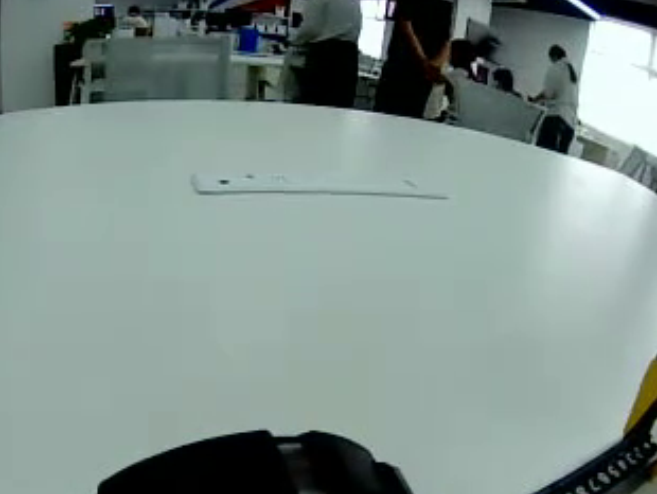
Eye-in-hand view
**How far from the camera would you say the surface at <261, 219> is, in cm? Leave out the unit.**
37

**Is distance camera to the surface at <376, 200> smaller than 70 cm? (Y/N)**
Y

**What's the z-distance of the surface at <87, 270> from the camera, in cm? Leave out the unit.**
26

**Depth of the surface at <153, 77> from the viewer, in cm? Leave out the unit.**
141

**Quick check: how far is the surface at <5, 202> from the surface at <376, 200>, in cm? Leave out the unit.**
37

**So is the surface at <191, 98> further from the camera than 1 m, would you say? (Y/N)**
Y

